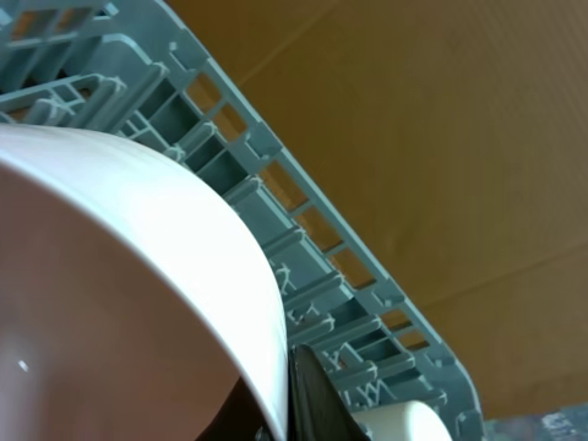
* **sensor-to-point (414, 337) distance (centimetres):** 40.5
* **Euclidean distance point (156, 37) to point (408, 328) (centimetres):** 34.8
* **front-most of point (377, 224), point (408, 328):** point (408, 328)
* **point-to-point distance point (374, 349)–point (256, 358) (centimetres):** 37.2
